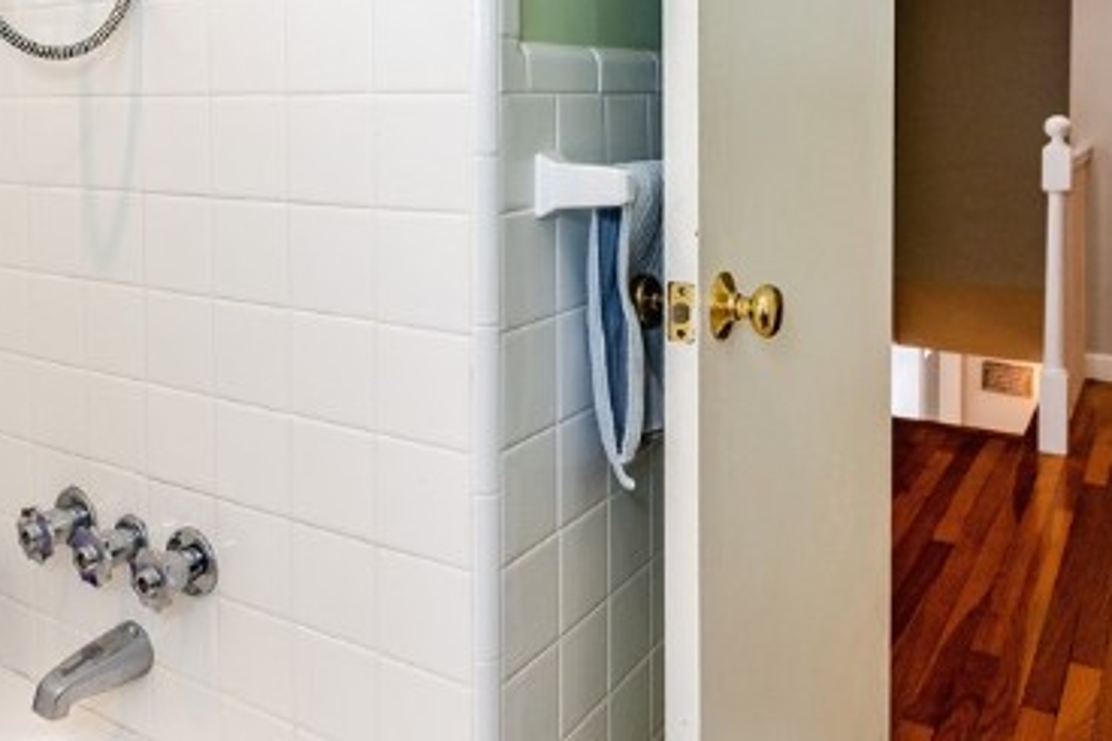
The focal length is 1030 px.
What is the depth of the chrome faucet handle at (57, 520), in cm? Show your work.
Edges: (19, 545), (95, 509)
True size: about 10.3 cm
Size in pixels = sqrt((95 - 19)^2 + (545 - 509)^2) = 84 px
Depth = focal length * true size / size in pixels = 1030 * 10.3 / 84 = 126.3 cm
